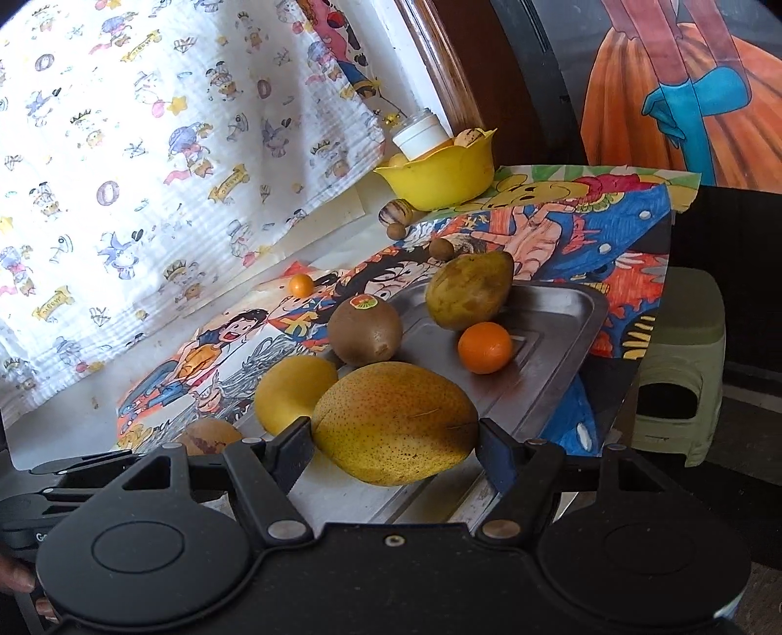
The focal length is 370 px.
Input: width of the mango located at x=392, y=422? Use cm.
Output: 5.5 cm.
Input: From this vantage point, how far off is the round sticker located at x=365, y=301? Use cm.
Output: 28.1 cm.
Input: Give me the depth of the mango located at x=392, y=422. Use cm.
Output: 11.7 cm.
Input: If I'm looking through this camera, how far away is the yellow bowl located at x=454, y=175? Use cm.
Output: 51.6 cm.
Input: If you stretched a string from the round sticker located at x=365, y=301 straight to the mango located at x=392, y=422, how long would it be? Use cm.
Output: 17.5 cm.
